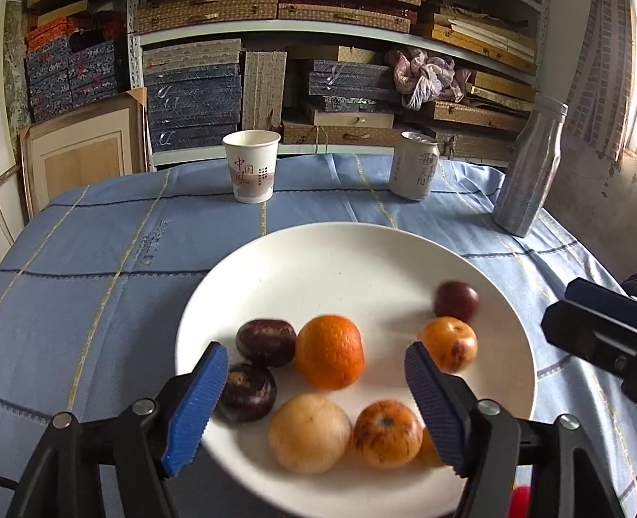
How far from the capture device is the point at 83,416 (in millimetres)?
147

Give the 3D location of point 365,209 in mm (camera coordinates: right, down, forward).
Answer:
(61, -64, 390)

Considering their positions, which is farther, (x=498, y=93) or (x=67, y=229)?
(x=498, y=93)

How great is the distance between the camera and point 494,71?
1.093 m

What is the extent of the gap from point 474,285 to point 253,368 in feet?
0.654

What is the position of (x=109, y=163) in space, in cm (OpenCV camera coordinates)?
(-80.3, -37.9, 92.4)

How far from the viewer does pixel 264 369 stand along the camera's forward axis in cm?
17.4

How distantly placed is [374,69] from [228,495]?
1346 mm

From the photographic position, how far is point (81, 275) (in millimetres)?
256

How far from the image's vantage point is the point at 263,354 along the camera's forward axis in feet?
0.584

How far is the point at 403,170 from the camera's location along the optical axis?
0.400 m

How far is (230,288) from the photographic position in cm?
23.0

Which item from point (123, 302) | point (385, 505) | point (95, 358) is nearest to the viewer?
point (385, 505)

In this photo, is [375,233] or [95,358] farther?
[375,233]

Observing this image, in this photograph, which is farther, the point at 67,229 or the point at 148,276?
the point at 67,229

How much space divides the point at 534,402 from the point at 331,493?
140 mm

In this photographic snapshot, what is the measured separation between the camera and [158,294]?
0.819 ft

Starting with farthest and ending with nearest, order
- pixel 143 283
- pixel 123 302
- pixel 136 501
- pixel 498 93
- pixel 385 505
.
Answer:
pixel 498 93, pixel 143 283, pixel 123 302, pixel 385 505, pixel 136 501

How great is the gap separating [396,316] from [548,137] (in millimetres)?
328

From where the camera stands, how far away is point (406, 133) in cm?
39.7

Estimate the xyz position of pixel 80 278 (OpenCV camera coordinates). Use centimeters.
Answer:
(-25.6, 1.8, 25.2)

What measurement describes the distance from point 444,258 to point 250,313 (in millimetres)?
183

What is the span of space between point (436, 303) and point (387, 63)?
4.327ft
